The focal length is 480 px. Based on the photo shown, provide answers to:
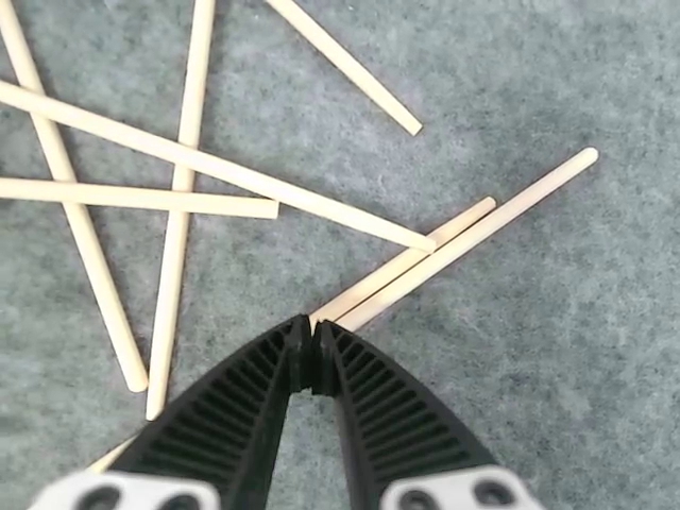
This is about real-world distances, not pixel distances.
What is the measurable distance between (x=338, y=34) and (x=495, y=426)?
0.137 m

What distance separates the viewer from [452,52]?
6.52 inches

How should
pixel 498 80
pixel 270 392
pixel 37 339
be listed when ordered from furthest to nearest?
1. pixel 498 80
2. pixel 37 339
3. pixel 270 392

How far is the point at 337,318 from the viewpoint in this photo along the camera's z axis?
146 millimetres

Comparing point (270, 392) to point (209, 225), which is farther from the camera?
point (209, 225)

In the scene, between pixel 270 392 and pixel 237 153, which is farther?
pixel 237 153

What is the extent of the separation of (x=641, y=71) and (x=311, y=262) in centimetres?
13.8

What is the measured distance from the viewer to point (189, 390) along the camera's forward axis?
9.8 cm

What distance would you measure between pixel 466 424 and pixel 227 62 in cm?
13.8

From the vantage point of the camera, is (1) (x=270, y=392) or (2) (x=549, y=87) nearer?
(1) (x=270, y=392)

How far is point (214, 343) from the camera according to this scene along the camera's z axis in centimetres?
14.4

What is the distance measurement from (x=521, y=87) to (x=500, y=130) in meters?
0.018

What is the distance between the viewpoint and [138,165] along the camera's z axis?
0.147 m

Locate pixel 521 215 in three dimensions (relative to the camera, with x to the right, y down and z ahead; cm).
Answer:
(6.2, -1.2, 16.2)

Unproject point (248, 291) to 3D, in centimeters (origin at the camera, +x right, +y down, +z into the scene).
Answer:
(-2.7, 1.3, 14.7)

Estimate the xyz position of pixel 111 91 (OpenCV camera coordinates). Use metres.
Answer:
(-0.069, -0.049, 0.149)

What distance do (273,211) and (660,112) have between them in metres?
0.143

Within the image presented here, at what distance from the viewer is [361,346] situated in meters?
0.116

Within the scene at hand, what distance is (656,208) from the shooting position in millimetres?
168

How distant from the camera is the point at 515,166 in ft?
0.537

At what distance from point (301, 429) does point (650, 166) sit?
0.490 ft

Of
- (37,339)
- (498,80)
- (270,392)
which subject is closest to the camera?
(270,392)

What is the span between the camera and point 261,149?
153 millimetres
